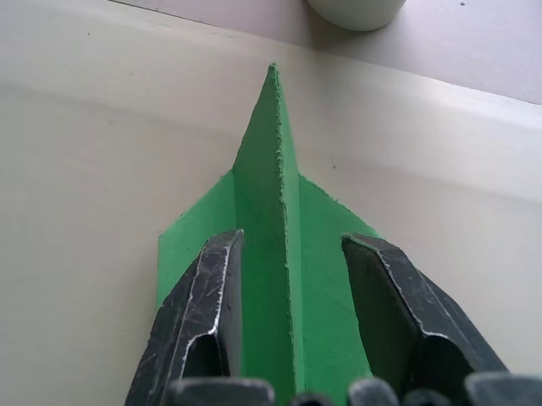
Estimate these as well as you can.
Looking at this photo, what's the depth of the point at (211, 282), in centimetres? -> Around 6.8 cm
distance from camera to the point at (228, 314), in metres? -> Around 0.065 m
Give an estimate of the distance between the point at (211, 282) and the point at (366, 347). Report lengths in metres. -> Around 0.043 m
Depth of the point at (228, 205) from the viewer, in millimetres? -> Around 142 mm
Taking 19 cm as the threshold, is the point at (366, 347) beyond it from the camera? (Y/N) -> N
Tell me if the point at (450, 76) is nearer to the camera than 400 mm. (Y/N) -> Y
